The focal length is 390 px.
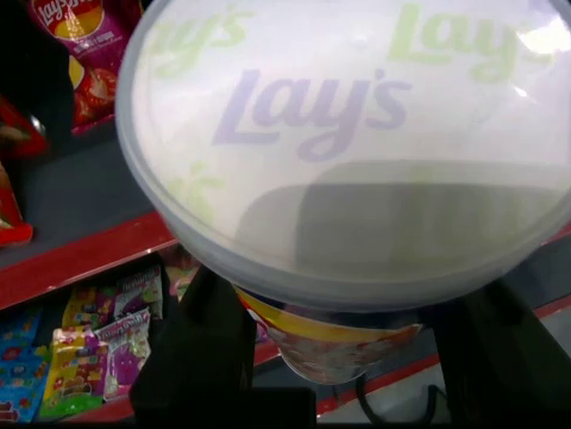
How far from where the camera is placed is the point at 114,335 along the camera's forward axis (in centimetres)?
74.8

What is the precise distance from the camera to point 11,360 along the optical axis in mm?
791

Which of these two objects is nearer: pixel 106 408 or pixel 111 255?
pixel 111 255

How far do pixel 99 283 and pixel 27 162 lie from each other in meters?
0.43

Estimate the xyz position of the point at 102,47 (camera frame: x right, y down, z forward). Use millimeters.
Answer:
(-206, -190, 456)

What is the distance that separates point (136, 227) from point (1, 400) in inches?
24.33

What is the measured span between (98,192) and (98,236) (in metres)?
0.06

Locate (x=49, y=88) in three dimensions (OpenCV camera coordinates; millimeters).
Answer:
(-341, -182, 587)

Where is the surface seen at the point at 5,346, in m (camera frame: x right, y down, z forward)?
(-0.561, 0.265, 0.813)

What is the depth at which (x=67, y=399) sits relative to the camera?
0.72m

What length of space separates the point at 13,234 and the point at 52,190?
69 mm

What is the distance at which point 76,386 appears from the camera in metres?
0.73

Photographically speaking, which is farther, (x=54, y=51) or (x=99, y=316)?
(x=99, y=316)

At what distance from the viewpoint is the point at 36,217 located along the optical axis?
425 millimetres

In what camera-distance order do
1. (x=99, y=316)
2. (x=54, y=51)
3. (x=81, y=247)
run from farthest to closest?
(x=99, y=316) → (x=54, y=51) → (x=81, y=247)

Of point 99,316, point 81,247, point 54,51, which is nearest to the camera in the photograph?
point 81,247

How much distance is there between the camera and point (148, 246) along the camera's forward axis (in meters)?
0.39

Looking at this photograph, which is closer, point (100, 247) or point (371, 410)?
point (100, 247)

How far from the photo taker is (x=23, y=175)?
483 mm

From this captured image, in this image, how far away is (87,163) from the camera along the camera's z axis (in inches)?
18.42

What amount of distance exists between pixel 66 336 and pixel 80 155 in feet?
1.54

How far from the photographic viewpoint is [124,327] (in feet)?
2.47

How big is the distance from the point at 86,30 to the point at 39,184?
0.594ft
